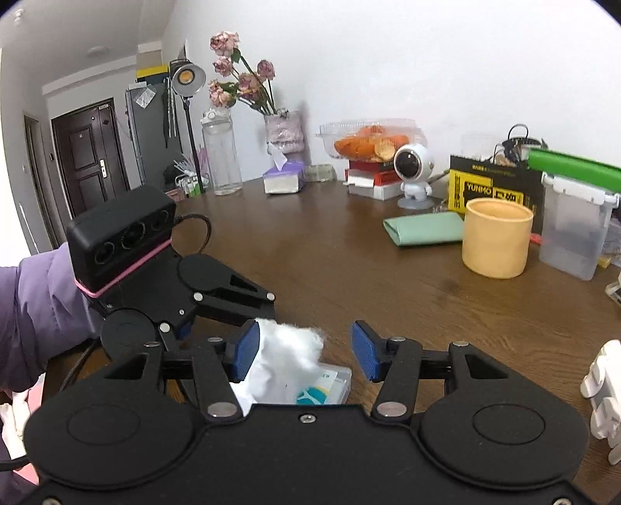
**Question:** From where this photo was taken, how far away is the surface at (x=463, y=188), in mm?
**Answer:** About 483 millimeters.

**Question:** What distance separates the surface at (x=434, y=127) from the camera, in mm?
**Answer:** I'd estimate 569 millimeters.

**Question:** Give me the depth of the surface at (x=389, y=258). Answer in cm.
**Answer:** Its depth is about 39.2 centimeters.

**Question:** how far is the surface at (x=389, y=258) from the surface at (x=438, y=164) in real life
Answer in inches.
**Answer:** It's about 13.8 inches.

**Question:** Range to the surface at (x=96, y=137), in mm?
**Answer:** Close to 3151 millimeters.

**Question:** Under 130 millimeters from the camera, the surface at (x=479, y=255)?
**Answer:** no

